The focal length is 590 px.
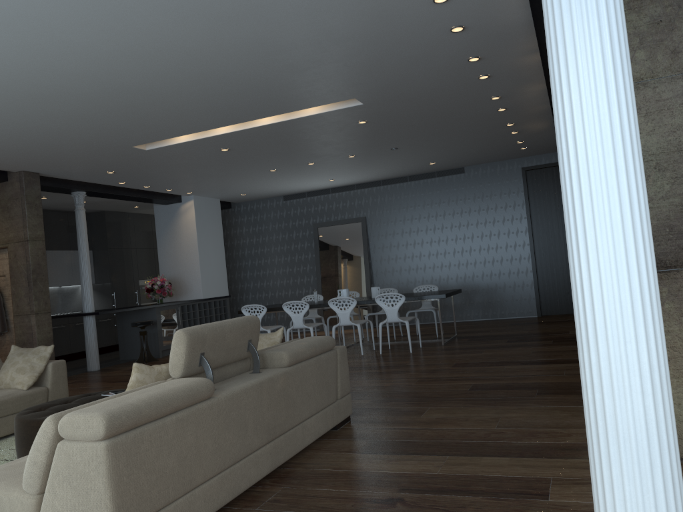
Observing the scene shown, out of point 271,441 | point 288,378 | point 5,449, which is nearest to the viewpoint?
point 271,441

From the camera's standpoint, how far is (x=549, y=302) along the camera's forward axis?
36.2 ft

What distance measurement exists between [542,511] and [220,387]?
1.75m

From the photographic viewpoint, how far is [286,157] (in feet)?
29.5

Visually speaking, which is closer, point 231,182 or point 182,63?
point 182,63

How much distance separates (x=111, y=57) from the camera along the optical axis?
4574 millimetres

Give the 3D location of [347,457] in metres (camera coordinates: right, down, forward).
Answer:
(0.04, 1.27, 3.71)

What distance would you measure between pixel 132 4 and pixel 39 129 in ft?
10.3

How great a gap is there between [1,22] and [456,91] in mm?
4318

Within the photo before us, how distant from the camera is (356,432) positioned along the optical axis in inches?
168

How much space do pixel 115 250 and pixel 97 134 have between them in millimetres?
6492

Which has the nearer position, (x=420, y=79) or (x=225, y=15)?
(x=225, y=15)

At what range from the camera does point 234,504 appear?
3110 mm

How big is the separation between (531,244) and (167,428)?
31.2 ft

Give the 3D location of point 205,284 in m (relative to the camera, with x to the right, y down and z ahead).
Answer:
(-2.71, 0.56, 11.77)

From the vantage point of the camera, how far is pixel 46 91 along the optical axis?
5.17 m

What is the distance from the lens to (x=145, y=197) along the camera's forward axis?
10825 mm

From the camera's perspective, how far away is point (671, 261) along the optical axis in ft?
10.1

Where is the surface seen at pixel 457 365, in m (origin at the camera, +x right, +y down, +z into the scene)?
(1.31, 1.23, 6.68)

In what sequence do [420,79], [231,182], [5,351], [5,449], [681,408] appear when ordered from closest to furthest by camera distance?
[681,408], [5,449], [420,79], [5,351], [231,182]

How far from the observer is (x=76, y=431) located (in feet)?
7.75

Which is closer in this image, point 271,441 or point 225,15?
point 271,441

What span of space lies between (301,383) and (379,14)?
8.79ft
